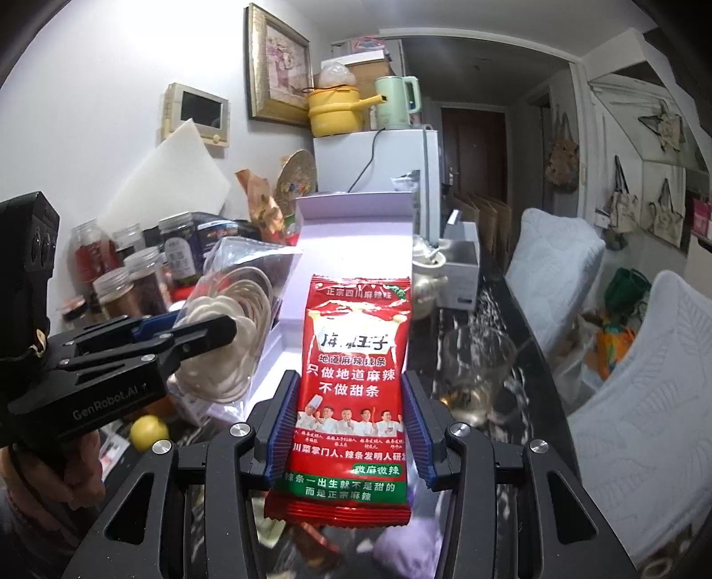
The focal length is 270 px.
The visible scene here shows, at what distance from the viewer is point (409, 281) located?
160 mm

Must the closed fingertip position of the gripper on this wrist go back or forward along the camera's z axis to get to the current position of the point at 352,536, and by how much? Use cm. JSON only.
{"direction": "forward", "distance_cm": 6.7}

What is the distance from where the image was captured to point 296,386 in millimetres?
110

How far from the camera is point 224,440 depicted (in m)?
0.069

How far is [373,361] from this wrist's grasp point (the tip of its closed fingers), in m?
0.015

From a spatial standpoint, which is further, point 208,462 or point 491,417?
point 491,417

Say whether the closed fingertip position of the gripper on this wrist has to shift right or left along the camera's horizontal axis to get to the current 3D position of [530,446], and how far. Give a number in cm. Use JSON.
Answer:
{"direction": "right", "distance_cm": 5.3}

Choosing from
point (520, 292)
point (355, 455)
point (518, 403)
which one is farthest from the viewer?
point (520, 292)

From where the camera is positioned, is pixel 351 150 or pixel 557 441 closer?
pixel 557 441

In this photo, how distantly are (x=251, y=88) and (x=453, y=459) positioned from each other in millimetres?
991

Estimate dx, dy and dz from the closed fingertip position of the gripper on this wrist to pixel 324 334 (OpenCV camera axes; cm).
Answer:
(-1.4, -2.1, 0.5)

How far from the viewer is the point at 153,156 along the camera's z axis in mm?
407

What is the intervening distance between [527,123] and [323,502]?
3.754 meters

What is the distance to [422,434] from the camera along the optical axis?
7.7cm

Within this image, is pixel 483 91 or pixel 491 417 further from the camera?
pixel 483 91

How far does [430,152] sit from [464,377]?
37.24 inches

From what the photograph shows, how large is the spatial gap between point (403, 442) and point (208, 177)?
71.6cm

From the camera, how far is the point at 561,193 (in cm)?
163.5

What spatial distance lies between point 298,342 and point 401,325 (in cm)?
36.1

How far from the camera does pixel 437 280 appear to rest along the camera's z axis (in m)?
0.492

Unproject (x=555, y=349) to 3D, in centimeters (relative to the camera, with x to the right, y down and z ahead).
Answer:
(51.7, 11.5, 54.4)

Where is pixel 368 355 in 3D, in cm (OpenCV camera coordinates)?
(0.8, 2.4, 12.5)

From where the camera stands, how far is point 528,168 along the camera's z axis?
2.499 m

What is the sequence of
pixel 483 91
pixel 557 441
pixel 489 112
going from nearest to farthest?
pixel 557 441
pixel 483 91
pixel 489 112

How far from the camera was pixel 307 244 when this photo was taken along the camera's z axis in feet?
1.705

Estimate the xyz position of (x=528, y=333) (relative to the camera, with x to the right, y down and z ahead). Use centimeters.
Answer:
(35.7, 6.0, 46.5)

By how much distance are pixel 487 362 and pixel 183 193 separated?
66.6cm
